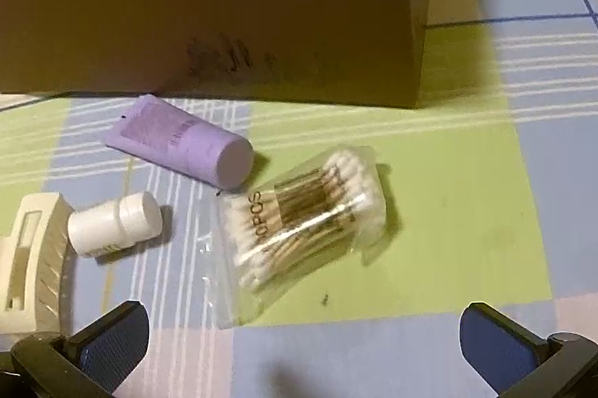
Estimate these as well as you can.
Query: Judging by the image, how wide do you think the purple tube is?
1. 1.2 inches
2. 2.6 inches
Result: 1
